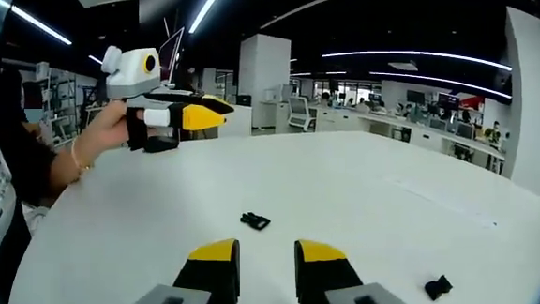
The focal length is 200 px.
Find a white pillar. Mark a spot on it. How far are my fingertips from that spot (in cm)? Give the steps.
Where the fingertips would meet: at (286, 236), depth ≈ 12.8 cm
White pillar: at (264, 63), depth ≈ 480.9 cm
Ahead = object depth - fingertip depth = 480.9 - 12.8 = 468.1 cm
Right of the fingertips ≈ -14.4 cm
Down from the fingertips ≈ -250.5 cm
Total distance = √(ahead² + right² + down²) = √(468.1² + (-14.4)² + (-250.5)²) = 531.1 cm
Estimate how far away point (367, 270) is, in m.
0.14
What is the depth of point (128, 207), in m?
0.21
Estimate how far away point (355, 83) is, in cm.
491.0
